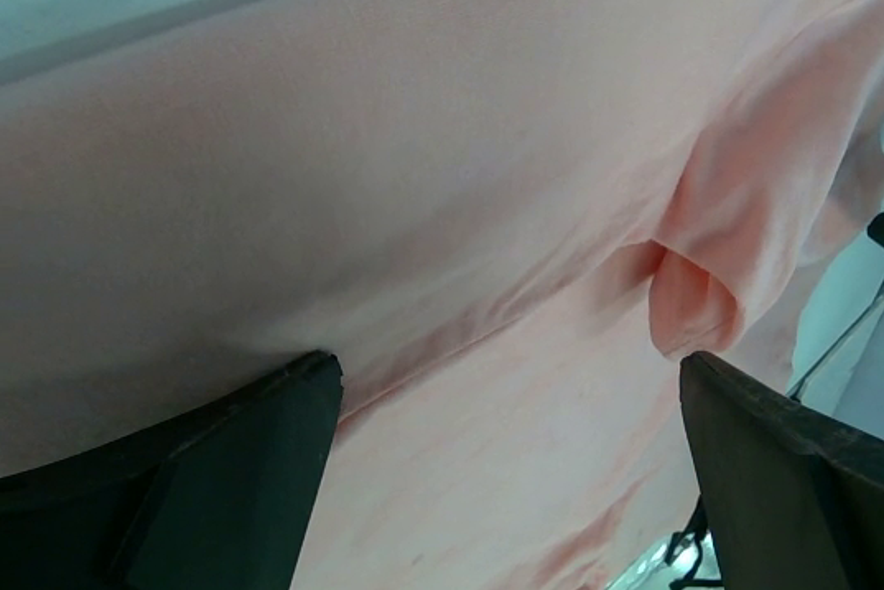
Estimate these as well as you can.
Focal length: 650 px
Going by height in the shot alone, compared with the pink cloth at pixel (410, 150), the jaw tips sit lower.
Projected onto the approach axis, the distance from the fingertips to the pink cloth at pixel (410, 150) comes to 2 cm.
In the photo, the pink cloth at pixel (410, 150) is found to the left of the gripper.
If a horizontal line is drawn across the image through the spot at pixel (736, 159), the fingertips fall below it.
